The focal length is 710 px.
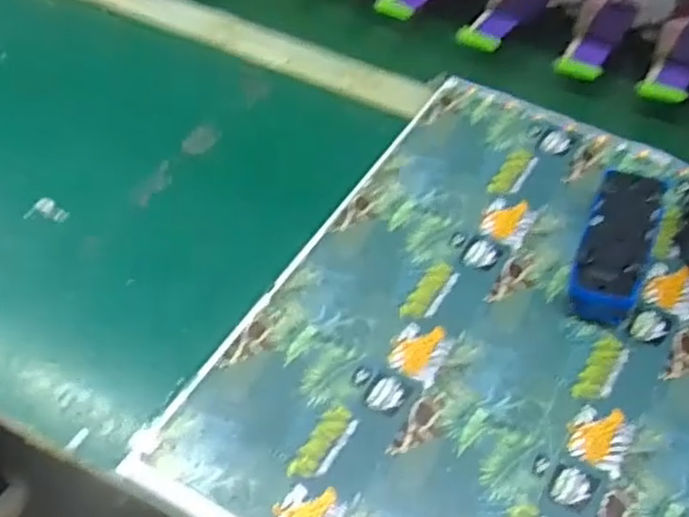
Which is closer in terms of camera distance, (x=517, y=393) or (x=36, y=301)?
(x=517, y=393)

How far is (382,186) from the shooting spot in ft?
2.04

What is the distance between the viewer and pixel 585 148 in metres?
0.64

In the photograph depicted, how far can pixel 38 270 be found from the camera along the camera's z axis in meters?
0.60

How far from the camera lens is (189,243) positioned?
607mm

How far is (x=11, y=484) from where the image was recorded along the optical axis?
1.04m

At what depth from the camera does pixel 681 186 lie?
594 mm

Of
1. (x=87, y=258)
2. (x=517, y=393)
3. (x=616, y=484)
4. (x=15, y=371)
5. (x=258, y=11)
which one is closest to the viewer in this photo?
(x=616, y=484)

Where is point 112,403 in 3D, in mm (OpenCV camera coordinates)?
(-158, 104, 512)

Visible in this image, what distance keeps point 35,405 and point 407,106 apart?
0.40 m

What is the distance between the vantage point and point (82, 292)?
1.909 feet

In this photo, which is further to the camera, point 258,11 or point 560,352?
point 258,11

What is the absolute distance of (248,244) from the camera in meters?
0.60

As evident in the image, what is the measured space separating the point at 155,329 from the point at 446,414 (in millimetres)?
227

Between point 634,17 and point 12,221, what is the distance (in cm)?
60.9

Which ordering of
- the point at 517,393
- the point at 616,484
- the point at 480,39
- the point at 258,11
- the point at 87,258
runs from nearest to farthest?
1. the point at 616,484
2. the point at 517,393
3. the point at 87,258
4. the point at 480,39
5. the point at 258,11

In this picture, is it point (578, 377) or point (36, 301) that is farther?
point (36, 301)

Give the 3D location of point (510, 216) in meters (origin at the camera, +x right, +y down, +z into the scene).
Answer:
(0.140, -0.033, 0.590)

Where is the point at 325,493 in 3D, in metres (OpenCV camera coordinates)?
(-0.011, 0.153, 0.450)

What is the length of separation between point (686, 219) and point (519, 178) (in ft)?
0.47

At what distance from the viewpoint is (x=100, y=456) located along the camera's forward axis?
19.09 inches

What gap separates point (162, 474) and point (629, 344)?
33.8cm

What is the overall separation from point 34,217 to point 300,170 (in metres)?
0.22
